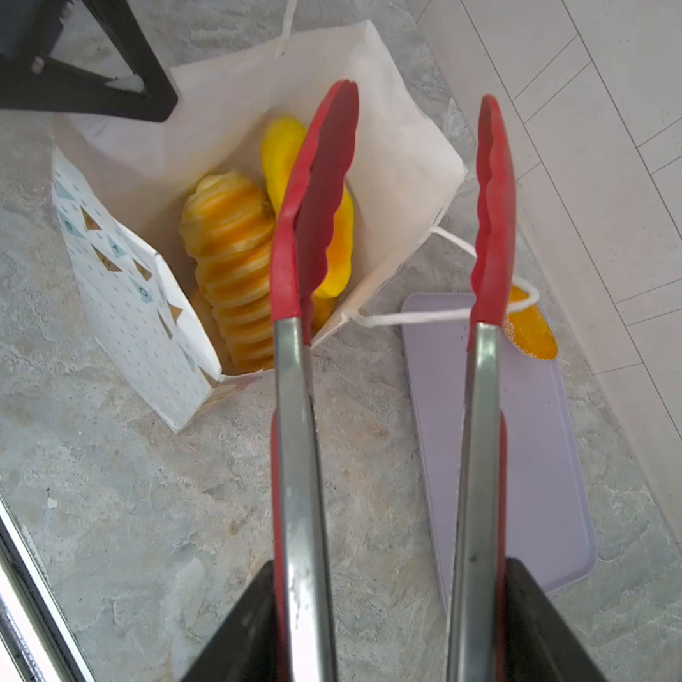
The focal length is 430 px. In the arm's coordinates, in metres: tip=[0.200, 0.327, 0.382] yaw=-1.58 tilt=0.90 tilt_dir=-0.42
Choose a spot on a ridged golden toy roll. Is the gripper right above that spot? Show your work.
Ridged golden toy roll: at (226, 215)
Where the gripper would land: (204, 522)
Error right in the picture ≈ -0.030 m (as if seen from straight overhead; perspective puts the point's pixel right of the landing spot)
Error up in the picture ≈ 0.185 m
Picture right, in the arm's axes = (cos(yaw), sin(yaw)) = (cos(-1.58), sin(-1.58)) = (-0.009, -1.000)
Picture up, in the arm's axes = (-sin(yaw), cos(yaw)) = (1.000, -0.009)
Move = error right · picture right + error up · picture up = -0.030 · (-0.009, -1.000) + 0.185 · (1.000, -0.009) = (0.185, 0.028) m
New position = tip + move = (0.200, 0.327) + (0.185, 0.028) = (0.385, 0.355) m
Length of the move = √(0.185² + 0.028²) = 0.187 m
Lined up (within 0.02 m)? 0.187 ≥ 0.02, so no
